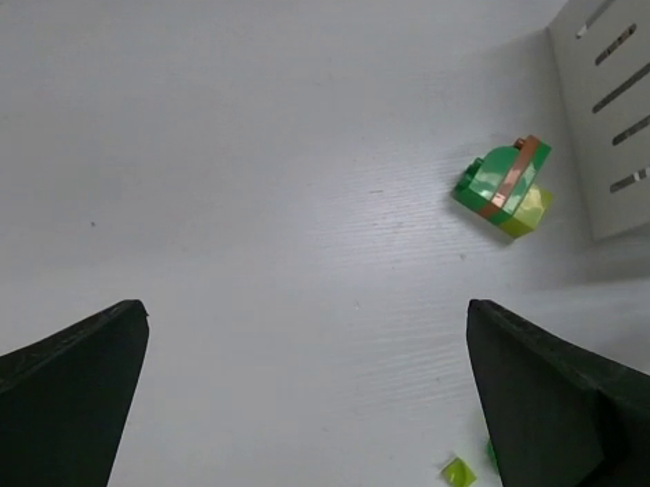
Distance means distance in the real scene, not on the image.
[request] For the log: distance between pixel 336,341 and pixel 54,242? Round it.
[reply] 9 inches
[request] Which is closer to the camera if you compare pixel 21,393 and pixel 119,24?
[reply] pixel 21,393
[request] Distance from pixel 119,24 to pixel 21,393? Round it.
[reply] 16 inches
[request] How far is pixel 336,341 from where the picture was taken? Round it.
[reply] 15 inches
